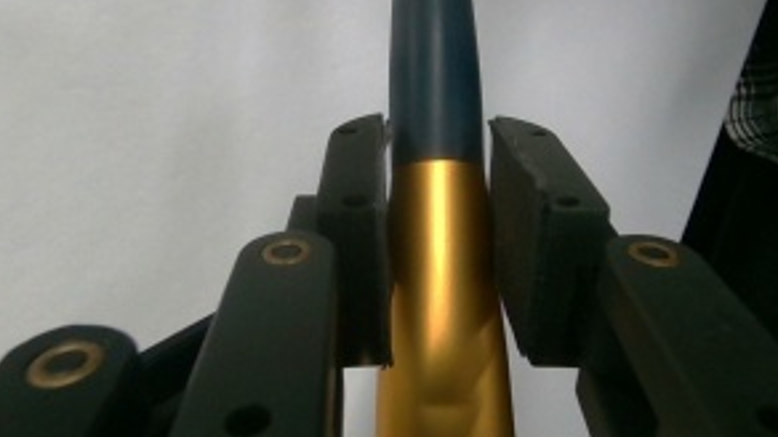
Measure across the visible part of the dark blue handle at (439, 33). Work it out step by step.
Physical size ~ 1.4 cm
Edge pixels: (392, 33), (472, 33)
Apparent size = 472 - 392 = 80 px
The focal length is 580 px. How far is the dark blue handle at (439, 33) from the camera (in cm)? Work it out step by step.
Depth = focal length * physical size / apparent size = 580 * 1.4 / 80 = 10.2 cm
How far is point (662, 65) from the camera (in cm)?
21.0
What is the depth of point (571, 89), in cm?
20.2
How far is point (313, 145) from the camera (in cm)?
18.4
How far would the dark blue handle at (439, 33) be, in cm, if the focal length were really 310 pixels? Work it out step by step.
Depth = focal length * physical size / apparent size = 310 * 1.4 / 80 = 5.4 cm
